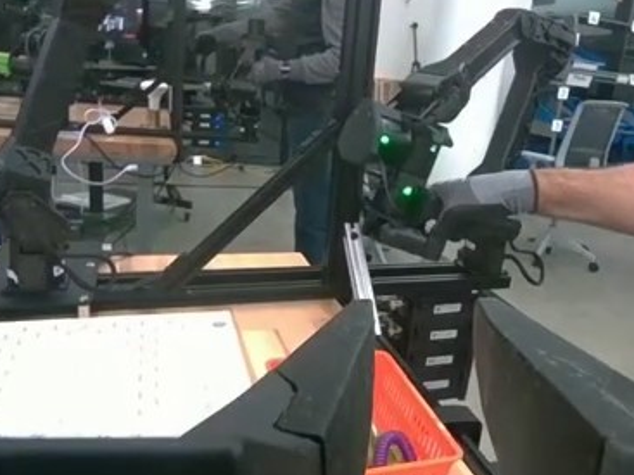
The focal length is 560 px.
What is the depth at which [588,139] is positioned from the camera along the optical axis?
10.827 feet

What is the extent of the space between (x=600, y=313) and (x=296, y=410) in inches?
129.11

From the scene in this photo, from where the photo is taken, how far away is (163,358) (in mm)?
598

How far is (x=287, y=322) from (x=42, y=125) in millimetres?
348

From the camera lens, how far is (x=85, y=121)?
185.3cm

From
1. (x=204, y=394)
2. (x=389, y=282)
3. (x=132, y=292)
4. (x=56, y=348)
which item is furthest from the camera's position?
(x=389, y=282)

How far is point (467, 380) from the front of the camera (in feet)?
2.83

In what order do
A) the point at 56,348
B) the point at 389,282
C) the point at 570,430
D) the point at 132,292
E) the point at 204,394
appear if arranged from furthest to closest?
the point at 389,282 > the point at 132,292 > the point at 56,348 > the point at 204,394 > the point at 570,430

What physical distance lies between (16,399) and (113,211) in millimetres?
2604

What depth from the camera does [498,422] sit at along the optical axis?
0.291 ft

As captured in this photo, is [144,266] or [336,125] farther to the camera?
[144,266]

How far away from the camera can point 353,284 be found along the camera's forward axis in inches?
27.94

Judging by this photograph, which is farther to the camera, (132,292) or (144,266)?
(144,266)

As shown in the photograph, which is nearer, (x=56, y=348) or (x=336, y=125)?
(x=56, y=348)

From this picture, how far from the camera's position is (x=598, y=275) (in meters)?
3.47

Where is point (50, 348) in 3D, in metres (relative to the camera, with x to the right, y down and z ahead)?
(-0.269, 0.113, 0.605)

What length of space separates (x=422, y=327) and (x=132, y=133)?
54.20 inches

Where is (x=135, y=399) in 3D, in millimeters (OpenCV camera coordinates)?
(-162, 147, 529)

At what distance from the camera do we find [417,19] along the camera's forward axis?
4.23m

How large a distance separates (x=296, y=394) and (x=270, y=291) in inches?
26.48

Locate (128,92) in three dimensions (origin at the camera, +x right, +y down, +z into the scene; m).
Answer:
(-0.709, -0.554, 2.201)

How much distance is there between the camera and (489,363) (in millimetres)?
92

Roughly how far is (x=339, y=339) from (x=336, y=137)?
628 millimetres
